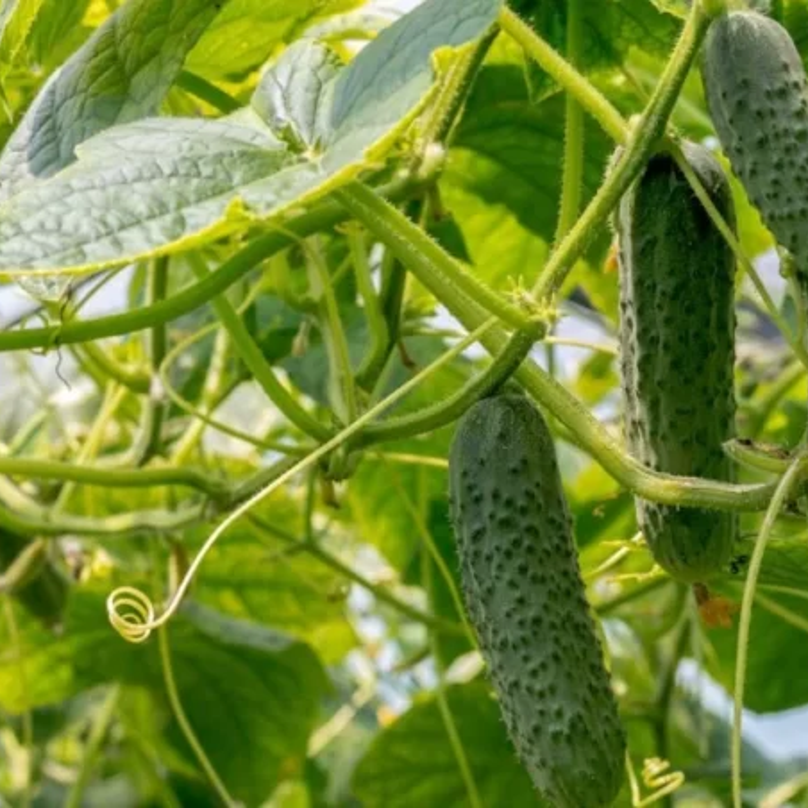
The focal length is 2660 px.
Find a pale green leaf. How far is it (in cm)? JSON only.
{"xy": [143, 195], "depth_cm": 59.8}
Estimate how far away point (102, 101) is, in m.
0.693
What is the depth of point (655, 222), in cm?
66.3
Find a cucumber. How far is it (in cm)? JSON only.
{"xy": [678, 353], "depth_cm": 66.3}
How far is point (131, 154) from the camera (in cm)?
61.3
